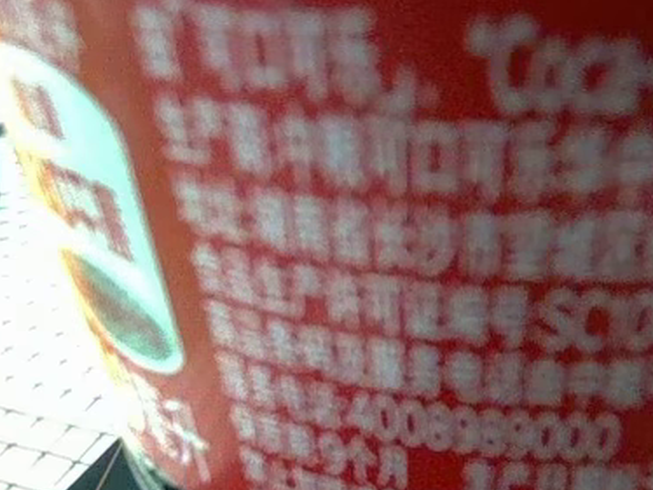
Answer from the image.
From the camera's viewpoint, the closer of the point at 175,7 and the point at 21,337 is the point at 175,7.
Taking depth into account, the point at 205,274 and the point at 175,7 are 16 mm apart.
In terms of distance to the camera, between the point at 510,20 and the point at 98,428 the larger belongs to the point at 98,428.
